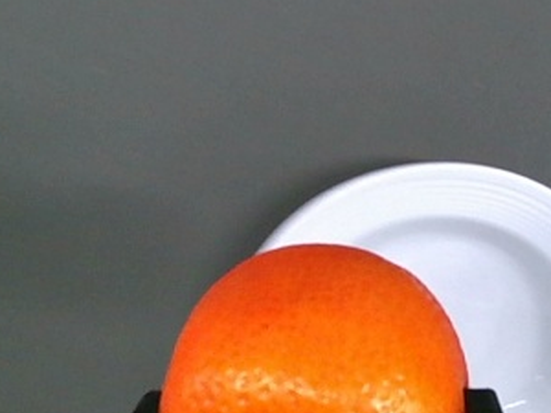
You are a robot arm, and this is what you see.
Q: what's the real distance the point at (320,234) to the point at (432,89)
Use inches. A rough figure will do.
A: Around 4 inches.
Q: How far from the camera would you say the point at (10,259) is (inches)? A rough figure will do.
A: Around 17 inches.
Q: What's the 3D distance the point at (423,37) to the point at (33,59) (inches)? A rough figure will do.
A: Around 8 inches.
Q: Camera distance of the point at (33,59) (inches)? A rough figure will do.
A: Around 15 inches.
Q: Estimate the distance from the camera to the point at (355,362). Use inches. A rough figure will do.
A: Around 5 inches.
